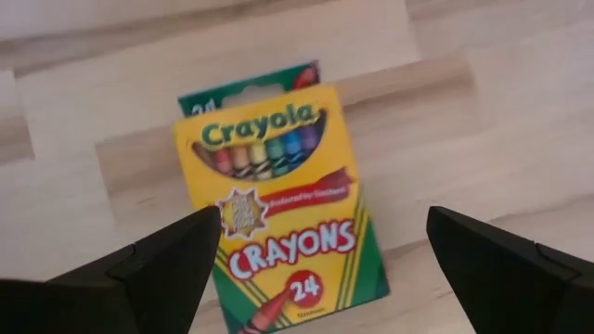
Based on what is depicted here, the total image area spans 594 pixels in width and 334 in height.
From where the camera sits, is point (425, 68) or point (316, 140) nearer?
point (316, 140)

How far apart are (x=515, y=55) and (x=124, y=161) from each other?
21.6 centimetres

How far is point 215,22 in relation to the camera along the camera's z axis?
15.4 centimetres

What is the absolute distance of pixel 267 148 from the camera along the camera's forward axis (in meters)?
0.122

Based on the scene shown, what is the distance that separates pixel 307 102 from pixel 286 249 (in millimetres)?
60

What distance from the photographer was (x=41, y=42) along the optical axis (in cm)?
14.7

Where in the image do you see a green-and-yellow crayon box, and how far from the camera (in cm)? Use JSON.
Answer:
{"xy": [277, 194], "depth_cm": 12.2}

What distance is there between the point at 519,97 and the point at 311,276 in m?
0.150

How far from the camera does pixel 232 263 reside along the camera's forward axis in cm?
12.0

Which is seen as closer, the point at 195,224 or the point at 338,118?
the point at 195,224

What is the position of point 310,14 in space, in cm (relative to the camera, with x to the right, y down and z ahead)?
(0.6, -8.2, 15.7)

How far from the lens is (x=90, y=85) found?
0.486ft

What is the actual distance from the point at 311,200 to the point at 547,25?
16.9 cm

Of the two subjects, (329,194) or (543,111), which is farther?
(543,111)

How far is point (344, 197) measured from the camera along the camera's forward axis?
0.124 meters

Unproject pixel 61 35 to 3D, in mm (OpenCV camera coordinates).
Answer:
(-118, -67, 148)

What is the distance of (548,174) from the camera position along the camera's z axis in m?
0.164

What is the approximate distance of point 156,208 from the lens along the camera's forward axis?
0.149 meters
